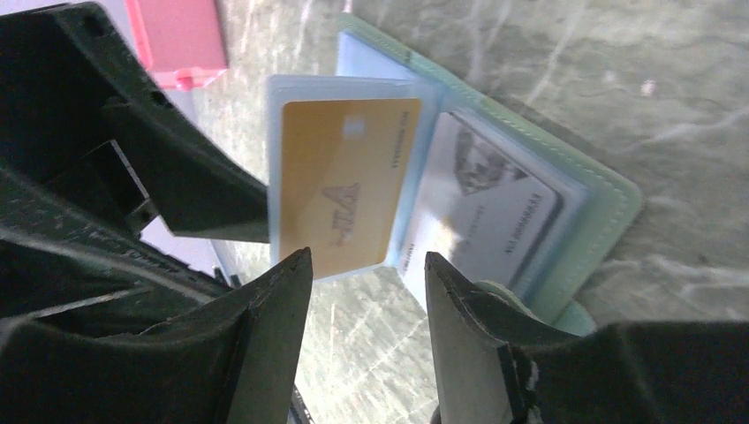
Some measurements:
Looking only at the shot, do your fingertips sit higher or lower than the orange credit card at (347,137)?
lower
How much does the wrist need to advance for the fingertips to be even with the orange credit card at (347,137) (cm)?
2.5 cm
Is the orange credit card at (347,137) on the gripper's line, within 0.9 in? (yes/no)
no
